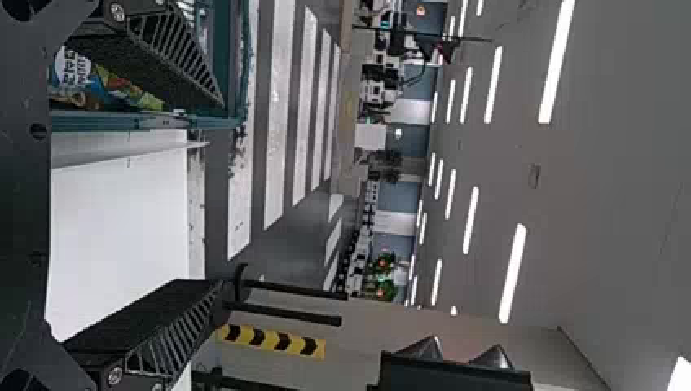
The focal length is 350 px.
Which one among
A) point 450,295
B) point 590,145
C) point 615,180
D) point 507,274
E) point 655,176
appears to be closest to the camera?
point 655,176

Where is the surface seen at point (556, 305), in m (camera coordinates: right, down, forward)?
(1.847, 0.980, 3.073)

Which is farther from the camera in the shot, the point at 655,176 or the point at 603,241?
the point at 603,241

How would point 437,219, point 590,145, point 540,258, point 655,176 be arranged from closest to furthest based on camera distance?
point 655,176, point 590,145, point 540,258, point 437,219

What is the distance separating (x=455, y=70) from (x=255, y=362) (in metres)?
9.461

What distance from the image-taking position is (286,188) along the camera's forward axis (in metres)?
3.875

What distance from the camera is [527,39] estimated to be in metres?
4.657

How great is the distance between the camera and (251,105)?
8.836ft

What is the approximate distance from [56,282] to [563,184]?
3.679 meters

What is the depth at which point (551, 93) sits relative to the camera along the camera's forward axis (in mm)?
3658

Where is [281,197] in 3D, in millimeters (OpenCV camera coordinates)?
(-681, 43, 3738)

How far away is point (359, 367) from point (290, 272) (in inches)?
87.10

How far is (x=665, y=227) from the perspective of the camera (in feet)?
6.563

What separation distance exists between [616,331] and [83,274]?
291.5 centimetres

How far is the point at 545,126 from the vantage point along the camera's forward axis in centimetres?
378.8

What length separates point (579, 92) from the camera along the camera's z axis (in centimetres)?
315.6

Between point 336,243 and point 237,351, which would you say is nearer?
point 237,351

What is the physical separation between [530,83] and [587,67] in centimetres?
134.9

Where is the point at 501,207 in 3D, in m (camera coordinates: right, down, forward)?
(2.154, 0.193, 4.886)

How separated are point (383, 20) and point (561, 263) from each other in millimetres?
5553

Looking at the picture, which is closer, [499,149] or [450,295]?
[499,149]

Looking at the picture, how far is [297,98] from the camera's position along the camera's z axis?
3.886 meters

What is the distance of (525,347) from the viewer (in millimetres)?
2678
